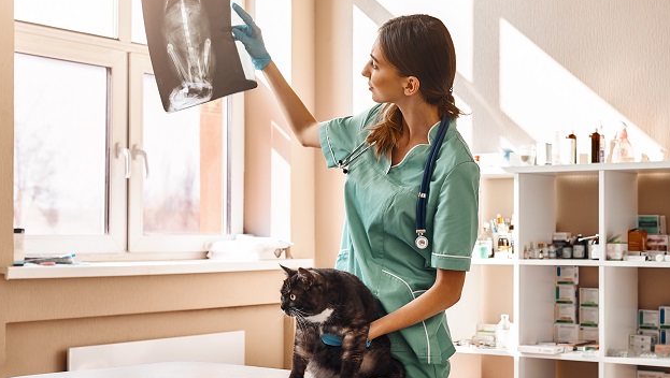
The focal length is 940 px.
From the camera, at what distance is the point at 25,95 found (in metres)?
3.82

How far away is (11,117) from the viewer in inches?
135

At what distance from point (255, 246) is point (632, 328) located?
5.55ft

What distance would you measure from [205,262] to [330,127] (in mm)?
1998

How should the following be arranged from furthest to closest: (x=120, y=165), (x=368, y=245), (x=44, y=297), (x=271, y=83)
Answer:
(x=120, y=165) → (x=44, y=297) → (x=271, y=83) → (x=368, y=245)

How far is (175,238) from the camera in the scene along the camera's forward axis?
433cm

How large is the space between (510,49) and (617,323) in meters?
1.32

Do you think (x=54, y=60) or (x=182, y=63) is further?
(x=54, y=60)

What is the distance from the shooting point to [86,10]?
4.07m

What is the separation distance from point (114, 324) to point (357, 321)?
7.09 ft

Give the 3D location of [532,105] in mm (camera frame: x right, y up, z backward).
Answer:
(878, 370, -4170)

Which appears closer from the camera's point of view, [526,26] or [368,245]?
[368,245]

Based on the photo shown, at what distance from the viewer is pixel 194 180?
448cm

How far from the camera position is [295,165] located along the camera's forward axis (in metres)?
4.59

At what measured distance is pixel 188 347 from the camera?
3976mm

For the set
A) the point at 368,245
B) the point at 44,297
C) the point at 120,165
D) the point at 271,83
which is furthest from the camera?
the point at 120,165

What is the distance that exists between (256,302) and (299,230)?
487 mm

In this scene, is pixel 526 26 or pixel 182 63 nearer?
pixel 182 63

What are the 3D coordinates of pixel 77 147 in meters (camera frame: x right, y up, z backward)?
(-1.08, 0.17, -4.00)

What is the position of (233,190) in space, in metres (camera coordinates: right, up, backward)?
(-0.50, -0.01, -4.64)

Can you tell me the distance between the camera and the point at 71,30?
13.0 ft

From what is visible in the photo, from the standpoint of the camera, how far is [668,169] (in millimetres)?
3600

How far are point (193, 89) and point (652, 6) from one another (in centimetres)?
221
